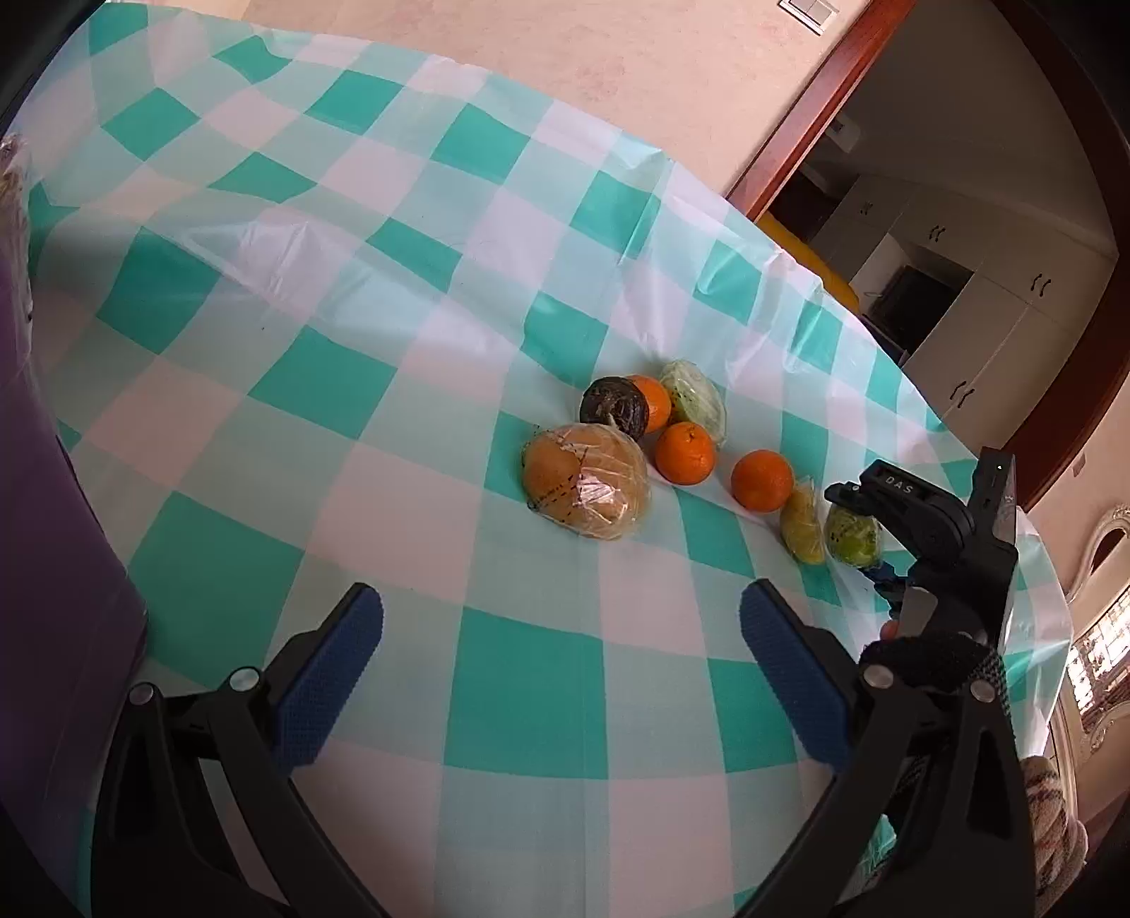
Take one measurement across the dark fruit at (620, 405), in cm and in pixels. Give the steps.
Actual size ≈ 3.8 cm
Edges: (584, 393), (648, 415)
Size in pixels = sqrt((648 - 584)^2 + (415 - 393)^2) = 68 px
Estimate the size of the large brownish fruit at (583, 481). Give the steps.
Actual size ≈ 5.7 cm
Edges: (522, 481), (647, 481)
Size in pixels = 647 - 522 = 125 px
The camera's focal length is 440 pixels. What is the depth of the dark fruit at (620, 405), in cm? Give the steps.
Distance = focal length * actual size / size in pixels = 440 * 3.8 / 68 = 24.6 cm
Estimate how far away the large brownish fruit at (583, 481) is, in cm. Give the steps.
Distance = focal length * actual size / size in pixels = 440 * 5.7 / 125 = 20.1 cm
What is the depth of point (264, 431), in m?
0.14
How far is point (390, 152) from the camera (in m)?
0.23
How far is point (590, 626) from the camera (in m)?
0.16
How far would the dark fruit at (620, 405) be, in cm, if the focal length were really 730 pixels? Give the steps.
Distance = focal length * actual size / size in pixels = 730 * 3.8 / 68 = 40.8 cm
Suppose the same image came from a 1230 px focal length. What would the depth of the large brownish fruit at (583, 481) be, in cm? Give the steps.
Distance = focal length * actual size / size in pixels = 1230 * 5.7 / 125 = 56.1 cm
